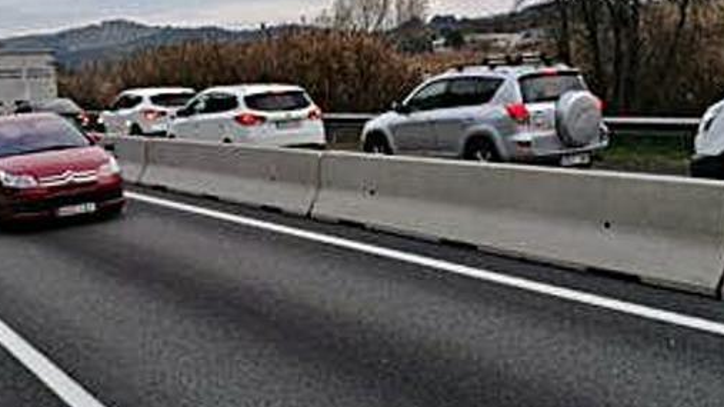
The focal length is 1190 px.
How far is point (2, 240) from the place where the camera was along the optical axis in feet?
47.6

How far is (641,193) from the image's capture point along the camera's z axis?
367 inches

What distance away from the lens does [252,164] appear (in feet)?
55.5

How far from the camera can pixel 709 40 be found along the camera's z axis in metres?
28.1

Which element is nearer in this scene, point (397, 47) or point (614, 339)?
point (614, 339)

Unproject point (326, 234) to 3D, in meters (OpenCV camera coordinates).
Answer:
(-0.39, 0.34, 12.95)

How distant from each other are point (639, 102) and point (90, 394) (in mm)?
25746

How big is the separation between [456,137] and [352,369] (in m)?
11.3

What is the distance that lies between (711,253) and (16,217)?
9488 mm

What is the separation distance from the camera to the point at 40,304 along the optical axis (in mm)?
9967

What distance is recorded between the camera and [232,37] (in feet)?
157

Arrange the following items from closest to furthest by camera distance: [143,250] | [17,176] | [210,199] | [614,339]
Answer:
[614,339] → [143,250] → [17,176] → [210,199]

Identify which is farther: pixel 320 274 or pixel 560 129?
pixel 560 129

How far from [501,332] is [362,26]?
34.0 meters

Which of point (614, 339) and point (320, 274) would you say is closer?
point (614, 339)

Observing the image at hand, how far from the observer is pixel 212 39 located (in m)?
49.3

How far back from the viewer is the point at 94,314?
30.7ft

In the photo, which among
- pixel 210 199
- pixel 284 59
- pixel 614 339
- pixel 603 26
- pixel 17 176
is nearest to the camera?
pixel 614 339

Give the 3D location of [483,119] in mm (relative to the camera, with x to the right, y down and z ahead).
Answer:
(1798, -1248, 17536)

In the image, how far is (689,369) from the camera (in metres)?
6.63

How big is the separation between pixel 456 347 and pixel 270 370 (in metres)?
1.18

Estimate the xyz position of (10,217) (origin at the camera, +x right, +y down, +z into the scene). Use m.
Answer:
(-4.44, 0.18, 15.11)

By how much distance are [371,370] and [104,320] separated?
9.36 feet
